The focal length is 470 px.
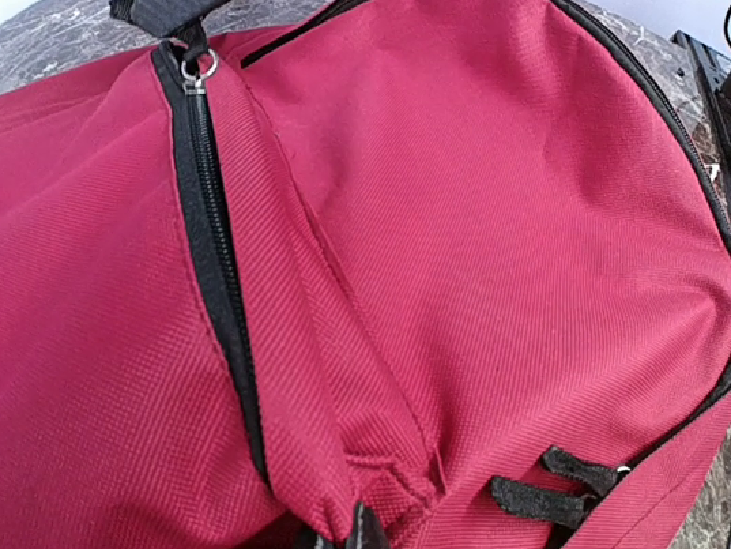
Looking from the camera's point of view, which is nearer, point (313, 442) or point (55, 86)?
point (313, 442)

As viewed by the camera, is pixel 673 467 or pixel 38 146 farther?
pixel 38 146

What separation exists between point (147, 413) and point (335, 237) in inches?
3.36

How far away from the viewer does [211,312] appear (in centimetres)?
9.4

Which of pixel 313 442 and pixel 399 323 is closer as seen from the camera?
pixel 313 442

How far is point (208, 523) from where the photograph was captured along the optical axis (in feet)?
0.259

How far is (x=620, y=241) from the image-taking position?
0.169 metres

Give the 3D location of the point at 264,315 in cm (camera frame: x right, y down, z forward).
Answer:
(-1.9, 0.8, 8.9)

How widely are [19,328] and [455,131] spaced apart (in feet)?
0.598

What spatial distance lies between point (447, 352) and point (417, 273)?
29mm

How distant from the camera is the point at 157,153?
0.463 feet

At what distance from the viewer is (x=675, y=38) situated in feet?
1.649

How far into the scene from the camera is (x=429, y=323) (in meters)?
0.140

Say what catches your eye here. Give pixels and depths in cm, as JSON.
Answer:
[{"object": "black zipper", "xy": [217, 251], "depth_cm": 10.0}]

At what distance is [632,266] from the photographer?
0.531 feet

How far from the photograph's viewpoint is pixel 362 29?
0.229m

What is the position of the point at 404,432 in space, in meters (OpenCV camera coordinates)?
(0.010, 0.037, 0.106)

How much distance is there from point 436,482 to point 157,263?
3.45 inches
